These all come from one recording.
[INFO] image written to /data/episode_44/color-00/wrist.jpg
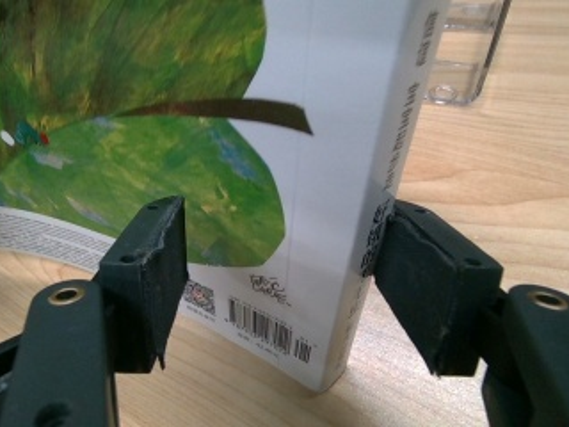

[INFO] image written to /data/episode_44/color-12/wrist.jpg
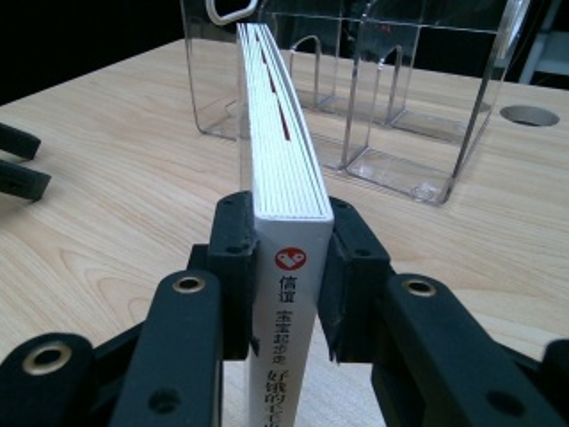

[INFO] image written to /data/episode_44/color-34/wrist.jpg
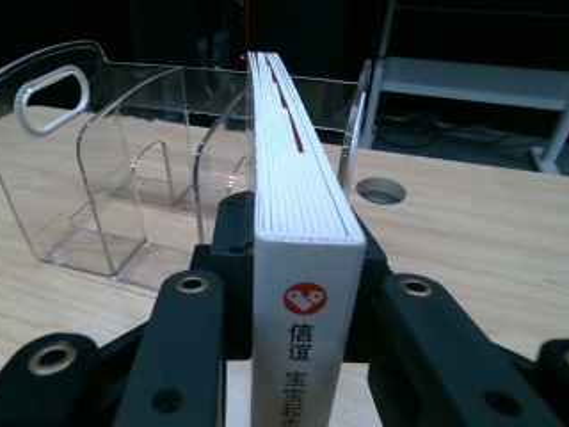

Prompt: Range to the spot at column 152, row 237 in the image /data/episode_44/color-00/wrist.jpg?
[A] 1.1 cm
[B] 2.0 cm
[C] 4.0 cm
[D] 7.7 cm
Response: [D]

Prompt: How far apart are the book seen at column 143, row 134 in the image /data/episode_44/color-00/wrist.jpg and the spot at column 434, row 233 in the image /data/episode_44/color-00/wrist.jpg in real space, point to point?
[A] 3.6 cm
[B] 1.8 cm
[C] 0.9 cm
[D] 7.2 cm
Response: [D]

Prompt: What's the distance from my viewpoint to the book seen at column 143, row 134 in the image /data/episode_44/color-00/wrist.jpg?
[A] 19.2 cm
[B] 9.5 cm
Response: [B]

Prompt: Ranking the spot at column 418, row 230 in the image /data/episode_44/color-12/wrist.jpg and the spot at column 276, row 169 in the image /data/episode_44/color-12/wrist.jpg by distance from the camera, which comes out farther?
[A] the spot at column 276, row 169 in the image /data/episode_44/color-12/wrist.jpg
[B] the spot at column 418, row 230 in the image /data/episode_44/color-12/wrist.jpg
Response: [B]

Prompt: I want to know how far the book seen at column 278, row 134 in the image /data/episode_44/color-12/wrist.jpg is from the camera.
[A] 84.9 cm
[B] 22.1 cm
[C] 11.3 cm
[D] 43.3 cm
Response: [C]

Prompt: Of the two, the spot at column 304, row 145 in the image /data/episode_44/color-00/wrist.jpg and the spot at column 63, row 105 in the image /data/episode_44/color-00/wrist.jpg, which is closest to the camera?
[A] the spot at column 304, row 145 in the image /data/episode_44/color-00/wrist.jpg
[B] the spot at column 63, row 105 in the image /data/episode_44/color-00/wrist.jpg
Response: [A]

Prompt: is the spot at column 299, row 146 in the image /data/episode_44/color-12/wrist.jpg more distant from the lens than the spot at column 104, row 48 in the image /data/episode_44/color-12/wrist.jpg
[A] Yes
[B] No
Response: [B]

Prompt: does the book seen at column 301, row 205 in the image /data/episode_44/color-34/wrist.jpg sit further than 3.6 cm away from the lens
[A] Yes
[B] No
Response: [A]

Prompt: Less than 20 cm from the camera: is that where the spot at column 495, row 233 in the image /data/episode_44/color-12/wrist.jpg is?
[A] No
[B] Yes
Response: [A]

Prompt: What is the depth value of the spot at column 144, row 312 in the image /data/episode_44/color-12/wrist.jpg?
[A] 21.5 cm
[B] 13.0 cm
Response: [A]

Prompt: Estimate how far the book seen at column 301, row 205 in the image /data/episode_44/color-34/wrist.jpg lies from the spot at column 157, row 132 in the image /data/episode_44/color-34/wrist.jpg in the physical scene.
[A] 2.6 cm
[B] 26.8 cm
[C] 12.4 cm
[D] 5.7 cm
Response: [B]

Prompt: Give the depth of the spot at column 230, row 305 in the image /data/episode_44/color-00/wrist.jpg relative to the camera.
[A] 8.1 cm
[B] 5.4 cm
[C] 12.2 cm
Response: [C]

